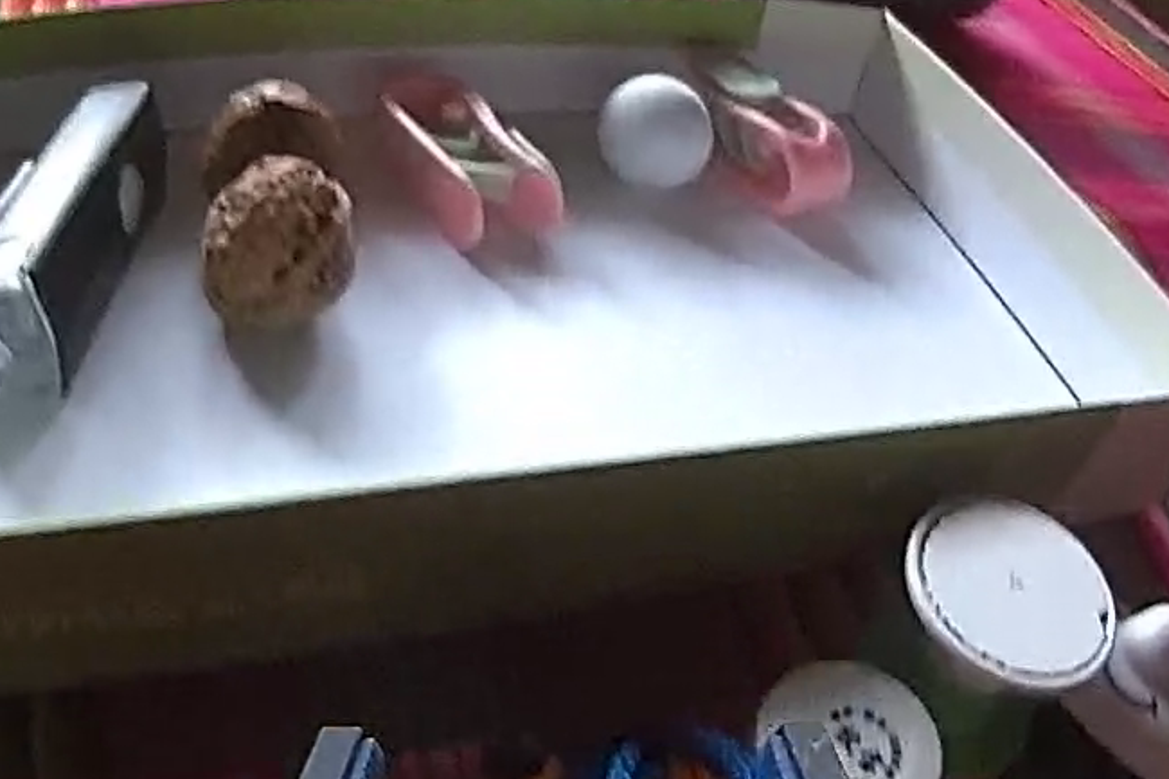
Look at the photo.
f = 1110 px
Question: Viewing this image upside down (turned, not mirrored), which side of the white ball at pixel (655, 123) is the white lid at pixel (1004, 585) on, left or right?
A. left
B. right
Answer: A

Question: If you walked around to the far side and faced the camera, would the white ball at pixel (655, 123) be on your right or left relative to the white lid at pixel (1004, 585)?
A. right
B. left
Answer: A

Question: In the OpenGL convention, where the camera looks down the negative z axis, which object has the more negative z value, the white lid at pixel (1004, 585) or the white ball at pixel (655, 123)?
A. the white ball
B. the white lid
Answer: A

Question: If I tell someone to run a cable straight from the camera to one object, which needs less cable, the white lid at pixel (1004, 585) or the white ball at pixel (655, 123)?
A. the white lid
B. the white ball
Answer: A

